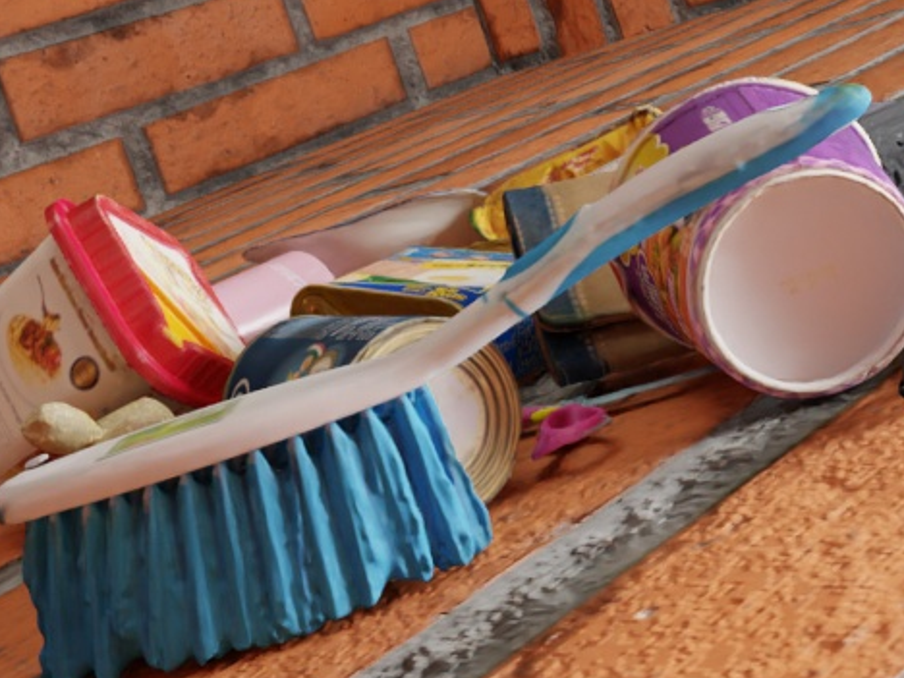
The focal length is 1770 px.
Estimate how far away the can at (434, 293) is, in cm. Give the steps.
Endpoints: (295, 296), (547, 371)
Physical size ≈ 12.0 cm
Apparent size = √((547 − 295)² + (371 − 296)²) = 263 px
Depth = focal length × physical size / apparent size = 1770 × 12.0 / 263 = 80.8 cm
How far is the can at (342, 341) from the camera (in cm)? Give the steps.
Endpoints: (252, 341), (517, 450)
Physical size ≈ 10.7 cm
Apparent size = √((517 − 252)² + (450 − 341)²) = 287 px
Depth = focal length × physical size / apparent size = 1770 × 10.7 / 287 = 66.0 cm
